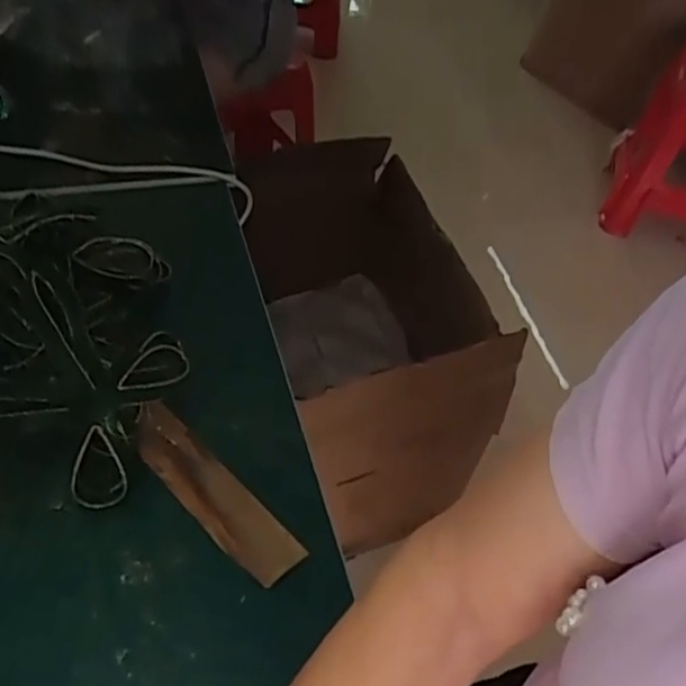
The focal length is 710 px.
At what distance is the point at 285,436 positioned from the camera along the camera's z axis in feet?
2.472

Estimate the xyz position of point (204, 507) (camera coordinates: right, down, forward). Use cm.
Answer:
(-12.9, 15.3, 65.7)

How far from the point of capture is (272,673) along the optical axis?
57.1 centimetres

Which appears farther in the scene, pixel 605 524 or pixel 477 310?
pixel 477 310

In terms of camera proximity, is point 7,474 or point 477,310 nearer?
point 7,474

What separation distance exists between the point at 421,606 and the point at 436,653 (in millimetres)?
29

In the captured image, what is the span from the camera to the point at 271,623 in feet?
1.955

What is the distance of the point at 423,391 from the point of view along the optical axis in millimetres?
1101

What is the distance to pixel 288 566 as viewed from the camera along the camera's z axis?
0.621 meters

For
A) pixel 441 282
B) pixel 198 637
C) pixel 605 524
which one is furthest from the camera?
pixel 441 282

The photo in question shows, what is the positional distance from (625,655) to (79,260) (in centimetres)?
68.0

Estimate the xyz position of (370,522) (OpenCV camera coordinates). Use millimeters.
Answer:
(50, 327, 1288)

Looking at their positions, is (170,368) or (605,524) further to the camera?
(170,368)

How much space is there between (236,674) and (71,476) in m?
0.226

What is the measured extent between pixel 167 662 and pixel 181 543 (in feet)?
0.337

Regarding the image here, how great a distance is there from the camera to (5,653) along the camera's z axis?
0.570 meters

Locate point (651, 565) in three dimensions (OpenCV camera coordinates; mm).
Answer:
(110, 79, 250)

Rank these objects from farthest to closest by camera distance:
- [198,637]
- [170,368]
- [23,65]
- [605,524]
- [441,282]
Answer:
[23,65] → [441,282] → [170,368] → [198,637] → [605,524]

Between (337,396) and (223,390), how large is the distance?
28.1cm

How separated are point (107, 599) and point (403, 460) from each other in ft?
2.233

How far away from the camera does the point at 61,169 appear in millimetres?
1035

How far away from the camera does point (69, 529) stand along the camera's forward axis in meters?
0.641

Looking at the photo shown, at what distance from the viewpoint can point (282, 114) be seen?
228.5 cm
